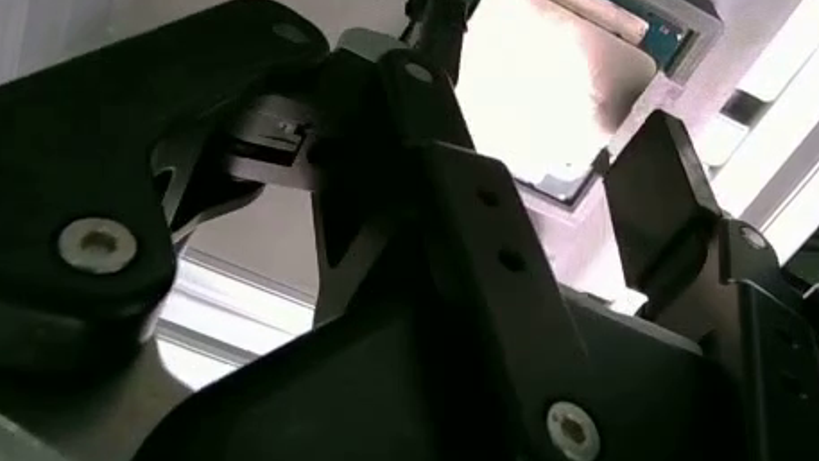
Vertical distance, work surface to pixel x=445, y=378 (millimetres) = 113
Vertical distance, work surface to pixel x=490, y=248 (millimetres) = 99
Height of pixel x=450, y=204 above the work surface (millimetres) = 93
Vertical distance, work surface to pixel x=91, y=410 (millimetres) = 123
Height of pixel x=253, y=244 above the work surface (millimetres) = 0
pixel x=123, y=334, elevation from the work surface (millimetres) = 119
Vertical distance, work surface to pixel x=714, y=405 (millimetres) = 106
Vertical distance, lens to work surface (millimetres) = 163
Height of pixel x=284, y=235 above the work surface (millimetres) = 0
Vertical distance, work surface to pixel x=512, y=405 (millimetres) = 120
